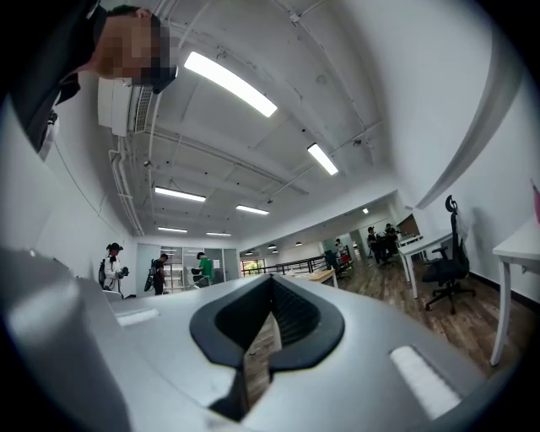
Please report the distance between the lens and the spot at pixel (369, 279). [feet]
9.1
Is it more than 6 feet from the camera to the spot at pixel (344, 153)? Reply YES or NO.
YES.
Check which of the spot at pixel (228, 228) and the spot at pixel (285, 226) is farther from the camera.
spot at pixel (228, 228)
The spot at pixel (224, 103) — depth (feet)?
5.2
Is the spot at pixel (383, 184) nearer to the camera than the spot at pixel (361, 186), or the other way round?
spot at pixel (383, 184)
